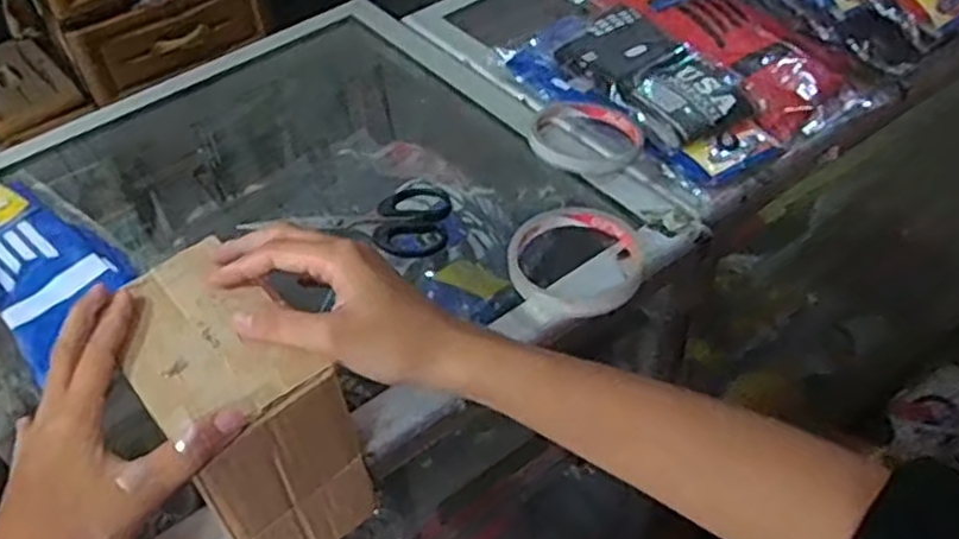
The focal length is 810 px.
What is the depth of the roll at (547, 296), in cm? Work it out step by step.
Edge pixels: (506, 262), (645, 262)
Physical span ≈ 9.0 cm
Apparent span = 645 − 506 = 139 px
Distance from the camera = focal length × physical span / apparent span = 810 × 9.0 / 139 = 52.4 cm
